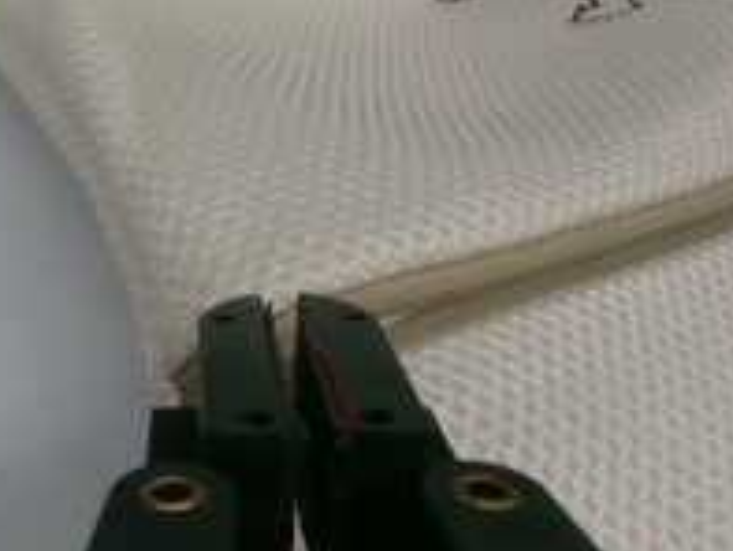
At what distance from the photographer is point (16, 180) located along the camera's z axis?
0.702 ft

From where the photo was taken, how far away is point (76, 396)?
7.14 inches

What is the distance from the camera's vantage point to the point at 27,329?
18.8 centimetres

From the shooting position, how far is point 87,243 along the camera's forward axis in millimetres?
209

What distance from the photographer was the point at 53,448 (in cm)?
17.2

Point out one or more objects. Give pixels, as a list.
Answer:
- zipper (682, 210)

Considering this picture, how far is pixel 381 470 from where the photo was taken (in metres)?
0.078

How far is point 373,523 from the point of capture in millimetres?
79

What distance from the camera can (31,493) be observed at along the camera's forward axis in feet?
0.539
